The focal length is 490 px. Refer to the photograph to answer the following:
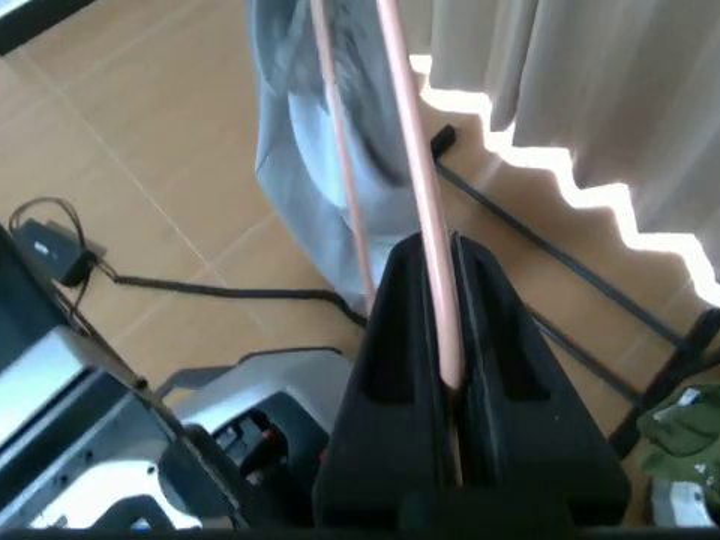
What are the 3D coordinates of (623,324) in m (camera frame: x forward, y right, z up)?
(0.947, 0.540, -0.112)

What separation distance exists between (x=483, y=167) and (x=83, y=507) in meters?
0.999

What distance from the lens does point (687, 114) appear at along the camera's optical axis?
806 mm

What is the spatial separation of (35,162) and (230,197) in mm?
588

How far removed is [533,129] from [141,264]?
975 mm

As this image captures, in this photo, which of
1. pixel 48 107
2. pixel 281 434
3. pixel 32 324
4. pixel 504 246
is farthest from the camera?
pixel 48 107

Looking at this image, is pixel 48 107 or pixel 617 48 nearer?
pixel 617 48

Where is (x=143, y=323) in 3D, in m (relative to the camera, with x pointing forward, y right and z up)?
(1.163, -0.490, -0.123)

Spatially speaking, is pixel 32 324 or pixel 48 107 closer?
pixel 32 324

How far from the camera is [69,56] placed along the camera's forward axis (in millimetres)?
1513

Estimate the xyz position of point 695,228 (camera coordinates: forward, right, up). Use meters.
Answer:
(0.958, 0.706, 0.087)

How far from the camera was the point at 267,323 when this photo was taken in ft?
3.636

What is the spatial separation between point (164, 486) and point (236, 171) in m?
0.984

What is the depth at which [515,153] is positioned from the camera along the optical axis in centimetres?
113.2

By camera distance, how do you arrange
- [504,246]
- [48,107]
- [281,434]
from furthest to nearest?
[48,107]
[504,246]
[281,434]

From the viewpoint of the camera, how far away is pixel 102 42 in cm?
150.3

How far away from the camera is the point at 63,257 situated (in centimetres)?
120.4

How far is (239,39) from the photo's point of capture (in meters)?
1.405

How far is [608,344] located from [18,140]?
5.280 feet

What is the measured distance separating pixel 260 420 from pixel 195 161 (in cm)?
76.9

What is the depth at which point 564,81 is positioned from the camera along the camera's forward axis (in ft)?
3.056

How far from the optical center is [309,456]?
0.766 meters
